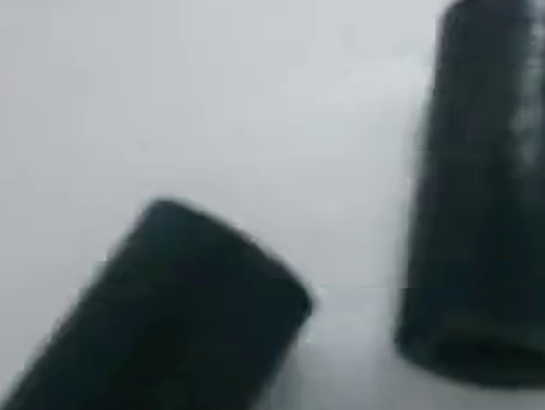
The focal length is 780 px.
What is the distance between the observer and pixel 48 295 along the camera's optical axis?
0.227 meters

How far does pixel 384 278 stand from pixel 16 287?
0.101 meters

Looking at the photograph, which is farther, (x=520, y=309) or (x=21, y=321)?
(x=21, y=321)

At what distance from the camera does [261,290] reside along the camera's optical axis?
6.77 inches

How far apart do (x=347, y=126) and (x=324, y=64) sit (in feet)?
0.052

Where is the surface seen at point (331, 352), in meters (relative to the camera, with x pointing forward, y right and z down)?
(0.216, 0.016, 0.040)

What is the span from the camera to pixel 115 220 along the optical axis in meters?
0.210

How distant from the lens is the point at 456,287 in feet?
0.511

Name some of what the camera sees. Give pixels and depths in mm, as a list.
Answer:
- black sleeve (509, 192): 149 mm

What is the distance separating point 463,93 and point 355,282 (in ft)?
0.225

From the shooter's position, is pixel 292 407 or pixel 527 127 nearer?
pixel 527 127

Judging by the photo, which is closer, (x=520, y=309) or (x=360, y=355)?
(x=520, y=309)

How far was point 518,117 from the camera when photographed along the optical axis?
145 millimetres

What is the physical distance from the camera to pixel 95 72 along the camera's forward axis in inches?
7.57

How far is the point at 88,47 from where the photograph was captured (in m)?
0.190

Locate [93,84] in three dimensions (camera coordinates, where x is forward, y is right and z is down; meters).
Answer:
(0.194, -0.043, -0.029)

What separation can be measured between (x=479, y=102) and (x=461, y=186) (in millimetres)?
18

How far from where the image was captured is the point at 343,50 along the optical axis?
6.85 inches
